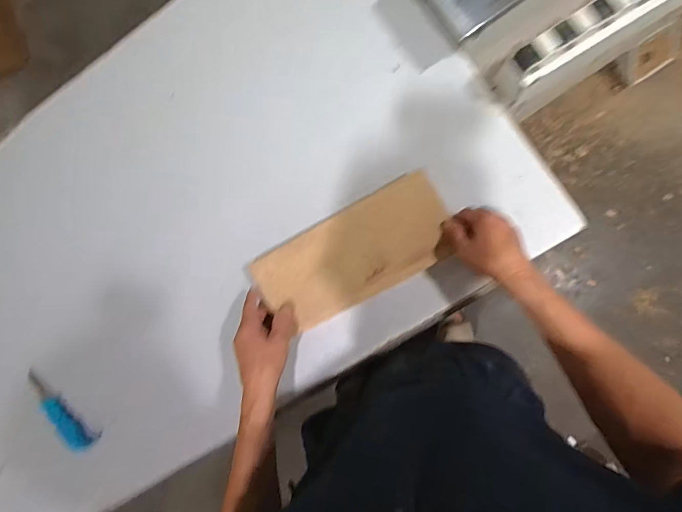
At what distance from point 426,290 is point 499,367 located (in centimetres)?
14.3

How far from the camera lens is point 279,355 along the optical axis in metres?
0.51

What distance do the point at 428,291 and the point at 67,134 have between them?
72.7cm

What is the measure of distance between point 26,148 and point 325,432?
0.75 metres

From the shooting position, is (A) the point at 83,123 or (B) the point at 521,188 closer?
(B) the point at 521,188

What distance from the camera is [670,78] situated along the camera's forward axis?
4.264ft

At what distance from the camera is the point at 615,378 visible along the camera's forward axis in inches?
14.91

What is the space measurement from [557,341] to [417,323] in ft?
0.68

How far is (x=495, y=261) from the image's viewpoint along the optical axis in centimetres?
45.5

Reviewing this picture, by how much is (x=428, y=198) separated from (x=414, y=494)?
36.5cm

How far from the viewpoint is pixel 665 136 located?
135.1 cm

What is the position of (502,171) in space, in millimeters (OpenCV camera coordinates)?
(235, -123, 568)

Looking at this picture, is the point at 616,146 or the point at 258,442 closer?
the point at 258,442

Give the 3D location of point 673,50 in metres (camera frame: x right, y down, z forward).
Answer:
(1.111, -0.687, 1.297)

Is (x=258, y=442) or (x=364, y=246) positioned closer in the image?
(x=258, y=442)

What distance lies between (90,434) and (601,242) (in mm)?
1577

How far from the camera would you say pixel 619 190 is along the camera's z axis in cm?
139.1

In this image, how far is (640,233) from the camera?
1.38 metres

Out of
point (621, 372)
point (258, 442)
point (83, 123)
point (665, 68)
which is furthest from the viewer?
point (665, 68)

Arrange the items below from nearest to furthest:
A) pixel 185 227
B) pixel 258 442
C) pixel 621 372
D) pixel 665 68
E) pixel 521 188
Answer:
1. pixel 621 372
2. pixel 258 442
3. pixel 521 188
4. pixel 185 227
5. pixel 665 68

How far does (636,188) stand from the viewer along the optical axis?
1.38 metres

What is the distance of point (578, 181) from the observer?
1.44 m

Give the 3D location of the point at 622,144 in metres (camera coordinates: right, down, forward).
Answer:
(1.000, -0.395, 1.379)
